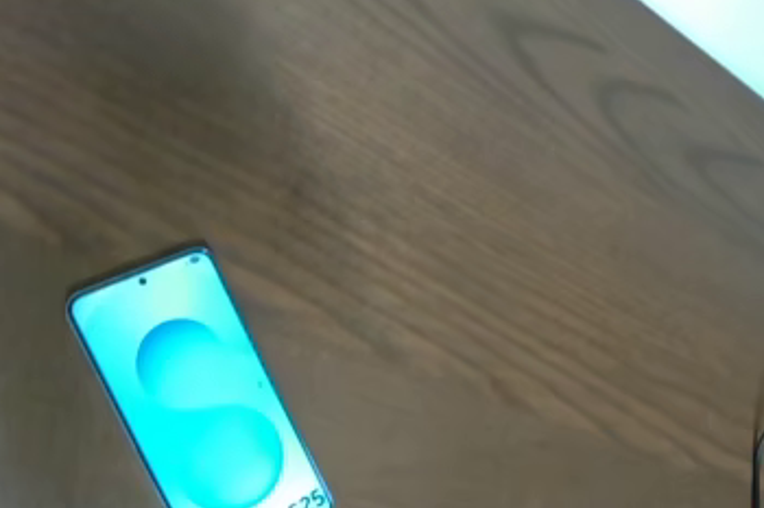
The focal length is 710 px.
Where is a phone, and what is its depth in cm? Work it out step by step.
Position in the image: (156, 319)
Endpoints: (135, 446), (270, 378)
Apparent size = √((270 − 135)² + (446 − 378)²) = 151 px
Physical size ≈ 6.7 cm
Depth = focal length × physical size ÷ apparent size = 710 × 6.7 ÷ 151 = 31.5 cm
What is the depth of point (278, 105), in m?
0.377
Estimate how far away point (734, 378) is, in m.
0.557
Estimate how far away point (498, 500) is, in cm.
41.7
